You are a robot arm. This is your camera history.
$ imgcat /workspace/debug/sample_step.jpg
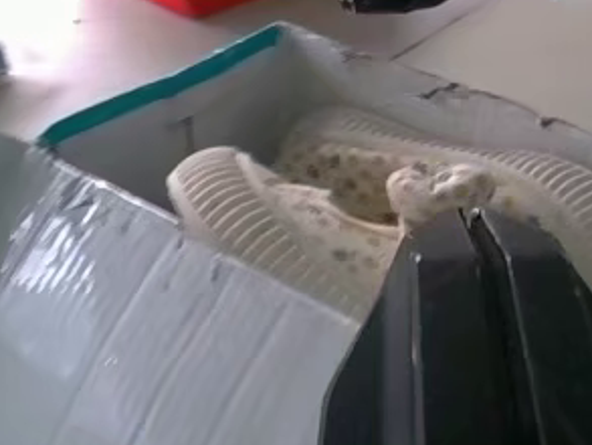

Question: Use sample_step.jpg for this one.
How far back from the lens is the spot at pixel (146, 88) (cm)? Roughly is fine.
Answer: 31 centimeters.

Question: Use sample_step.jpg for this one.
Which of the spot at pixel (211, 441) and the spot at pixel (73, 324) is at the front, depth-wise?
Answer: The spot at pixel (211, 441).

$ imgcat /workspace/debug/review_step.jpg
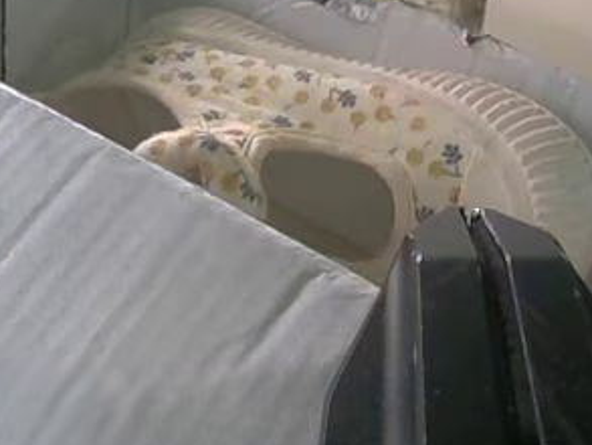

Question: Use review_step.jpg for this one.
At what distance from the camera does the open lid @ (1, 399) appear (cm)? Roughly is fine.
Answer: 12 centimeters.

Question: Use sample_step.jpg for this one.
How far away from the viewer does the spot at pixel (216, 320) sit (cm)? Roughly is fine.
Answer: 23 centimeters.

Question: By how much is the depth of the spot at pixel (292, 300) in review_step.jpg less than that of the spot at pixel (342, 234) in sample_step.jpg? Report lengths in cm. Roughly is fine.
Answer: 14 centimeters.

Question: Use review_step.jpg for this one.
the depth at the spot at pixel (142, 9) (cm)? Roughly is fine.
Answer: 32 centimeters.

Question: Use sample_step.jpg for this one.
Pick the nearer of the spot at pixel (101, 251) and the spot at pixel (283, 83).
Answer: The spot at pixel (101, 251).

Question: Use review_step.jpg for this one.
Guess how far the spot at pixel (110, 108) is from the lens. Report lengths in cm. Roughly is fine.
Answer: 28 centimeters.

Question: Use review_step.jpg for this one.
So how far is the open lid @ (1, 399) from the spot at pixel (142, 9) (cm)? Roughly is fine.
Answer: 23 centimeters.

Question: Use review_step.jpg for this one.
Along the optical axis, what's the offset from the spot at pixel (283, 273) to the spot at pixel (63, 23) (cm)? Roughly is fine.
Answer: 18 centimeters.

